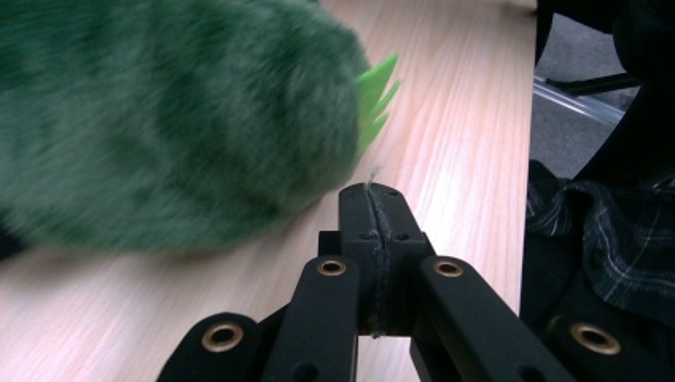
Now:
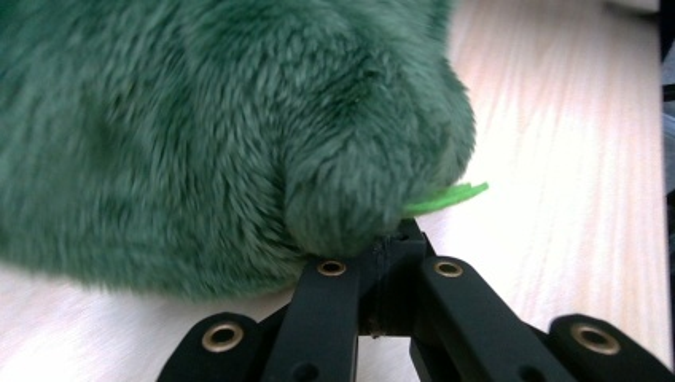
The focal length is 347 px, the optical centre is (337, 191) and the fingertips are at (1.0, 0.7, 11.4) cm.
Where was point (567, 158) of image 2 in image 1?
[450, 136]
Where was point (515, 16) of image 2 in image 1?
[414, 17]
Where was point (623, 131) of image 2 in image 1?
[499, 112]
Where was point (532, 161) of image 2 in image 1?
[420, 140]
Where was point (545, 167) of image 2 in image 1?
[430, 145]
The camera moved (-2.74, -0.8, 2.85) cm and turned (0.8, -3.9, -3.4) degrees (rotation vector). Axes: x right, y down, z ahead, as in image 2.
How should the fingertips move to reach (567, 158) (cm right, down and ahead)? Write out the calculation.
Same point in image 1: (450, 136)
Lens distortion: small
Without the rotation = (450, 136) rotated by (-0.8, 3.9, 3.4) degrees = (480, 147)
Parallax in x = 480 − 567 = -87 px
Pixels from centre = 480 − 337 = 143 px
Depth = (focal length × move right − pixels from centre × move ahead) ÷ parallax = (347 × (-2.74) − 143 × 2.85) ÷ (-87) = (-950.78 − 407.55) ÷ (-87) = -1358.33 ÷ (-87) = 15.6 cm
Right of the camera = (x − centre x) × depth ÷ focal length = (567 − 337) × 15.6 ÷ 347 = 10.3 cm
Down from the camera = (y − centre y) × depth ÷ focal length = (158 − 191) × 15.6 ÷ 347 = -1.5 cm
Offset = (right, down, depth) − fingertips = (10.3, -1.5, 15.6) − (1.0, 0.7, 11.4) = (9.3, -2.2, 4.2) cm
Between the fingers? no
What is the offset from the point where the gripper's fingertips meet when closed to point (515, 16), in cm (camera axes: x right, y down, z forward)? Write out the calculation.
Same point in image 1: (414, 17)
Lens distortion: small
Without the rotation = (414, 17) rotated by (-0.8, 3.9, 3.4) degrees = (449, 25)
Parallax in x = 449 − 515 = -66 px
Pixels from centre = 449 − 337 = 112 px
Depth = (focal length × move right − pixels from centre × move ahead) ÷ parallax = (347 × (-2.74) − 112 × 2.85) ÷ (-66) = (-950.78 − 319.2) ÷ (-66) = -1269.98 ÷ (-66) = 19.2 cm
Right of the camera = (x − centre x) × depth ÷ focal length = (515 − 337) × 19.2 ÷ 347 = 9.8 cm
Down from the camera = (y − centre y) × depth ÷ focal length = (16 − 191) × 19.2 ÷ 347 = -9.7 cm
Offset = (right, down, depth) − fingertips = (9.8, -9.7, 19.2) − (1.0, 0.7, 11.4) = (8.8, -10.4, 7.8) cm
Between the fingers? no
